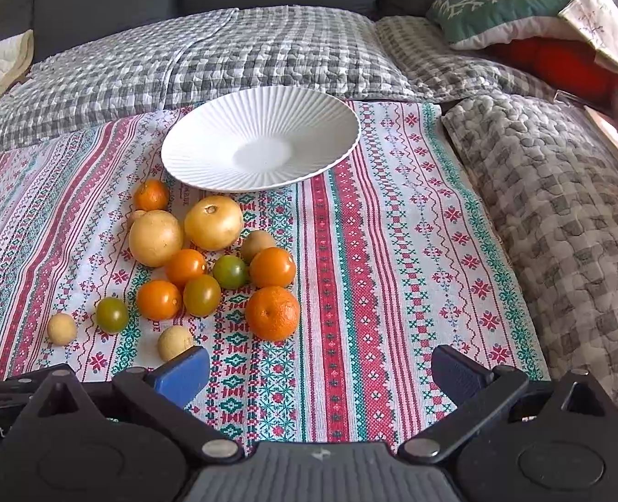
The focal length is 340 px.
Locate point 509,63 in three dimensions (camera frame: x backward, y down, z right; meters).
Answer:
(-0.454, -0.331, 0.342)

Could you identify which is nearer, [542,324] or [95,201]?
[542,324]

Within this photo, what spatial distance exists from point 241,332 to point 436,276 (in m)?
0.159

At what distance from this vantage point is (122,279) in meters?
0.277

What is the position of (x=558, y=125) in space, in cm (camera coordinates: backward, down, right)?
(-32.2, -16.2, 30.7)

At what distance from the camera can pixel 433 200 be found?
12.26 inches

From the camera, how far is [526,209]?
0.927ft

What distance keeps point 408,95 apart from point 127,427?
46.8 cm

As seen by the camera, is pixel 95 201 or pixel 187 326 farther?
pixel 95 201

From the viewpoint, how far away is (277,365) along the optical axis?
22.5 centimetres

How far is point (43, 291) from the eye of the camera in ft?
0.865

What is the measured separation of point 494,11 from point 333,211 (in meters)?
0.449

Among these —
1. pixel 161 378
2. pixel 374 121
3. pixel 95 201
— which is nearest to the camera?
pixel 161 378

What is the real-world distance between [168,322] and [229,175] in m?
0.159

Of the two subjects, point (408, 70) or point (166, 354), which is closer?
point (166, 354)

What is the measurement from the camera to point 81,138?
431mm

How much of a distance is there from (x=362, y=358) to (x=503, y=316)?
0.393 feet

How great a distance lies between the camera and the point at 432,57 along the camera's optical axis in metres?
0.480

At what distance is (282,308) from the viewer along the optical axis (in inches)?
8.83

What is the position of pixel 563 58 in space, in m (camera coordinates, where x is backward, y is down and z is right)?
(-0.386, -0.334, 0.422)

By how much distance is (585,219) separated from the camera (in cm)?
23.3

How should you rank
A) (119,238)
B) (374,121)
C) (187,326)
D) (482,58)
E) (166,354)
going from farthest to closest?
(482,58) → (374,121) → (119,238) → (187,326) → (166,354)

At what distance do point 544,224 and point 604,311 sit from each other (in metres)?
0.101
